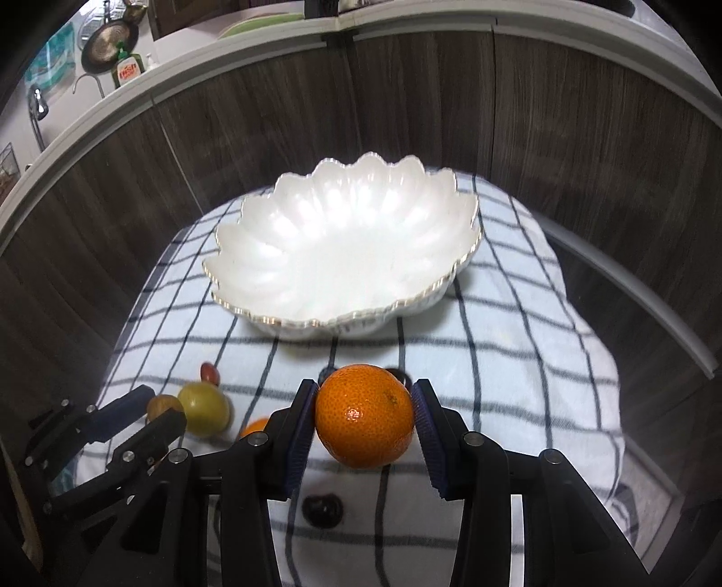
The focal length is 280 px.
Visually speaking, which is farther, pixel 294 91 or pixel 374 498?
pixel 294 91

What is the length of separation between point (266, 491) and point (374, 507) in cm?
12.8

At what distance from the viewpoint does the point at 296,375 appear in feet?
0.762

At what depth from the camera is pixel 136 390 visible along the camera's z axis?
125mm

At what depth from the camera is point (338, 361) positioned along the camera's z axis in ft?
0.772

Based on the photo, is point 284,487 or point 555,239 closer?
point 284,487

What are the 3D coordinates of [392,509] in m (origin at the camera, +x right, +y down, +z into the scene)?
(0.019, 0.133, 0.153)

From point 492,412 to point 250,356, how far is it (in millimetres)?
218

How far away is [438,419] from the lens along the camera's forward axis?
0.291 ft

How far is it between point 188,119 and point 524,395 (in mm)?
660

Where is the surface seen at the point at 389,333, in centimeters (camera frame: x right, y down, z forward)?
(2.2, 1.9, 24.5)

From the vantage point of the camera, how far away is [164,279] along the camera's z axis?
1.152ft

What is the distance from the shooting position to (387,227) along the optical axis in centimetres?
33.0

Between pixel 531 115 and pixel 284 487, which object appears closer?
pixel 284 487

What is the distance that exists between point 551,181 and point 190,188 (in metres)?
0.673

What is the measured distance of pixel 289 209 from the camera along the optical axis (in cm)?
34.9

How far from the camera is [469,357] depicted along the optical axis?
0.214 meters

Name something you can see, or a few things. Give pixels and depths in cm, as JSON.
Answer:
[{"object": "large orange", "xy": [364, 416], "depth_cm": 9.8}, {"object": "yellow-green fruit", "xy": [204, 407], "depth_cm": 18.2}]
